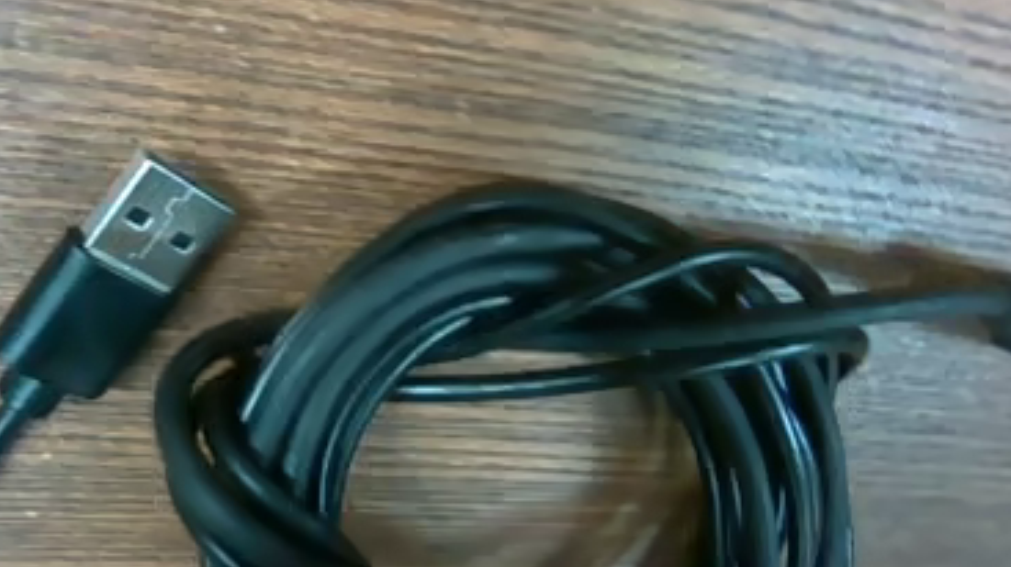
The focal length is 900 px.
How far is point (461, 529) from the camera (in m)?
0.132
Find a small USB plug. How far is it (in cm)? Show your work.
Position in the image: (95, 304)
Opposite edges: (53, 250), (156, 328)
Size in pixels = √((156 - 53)² + (328 - 250)²) = 129 px
Real size ≈ 1.4 cm
Depth = focal length · real size / size in pixels = 900 · 1.4 / 129 = 9.8 cm
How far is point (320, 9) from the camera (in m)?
0.106
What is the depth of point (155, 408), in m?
0.107
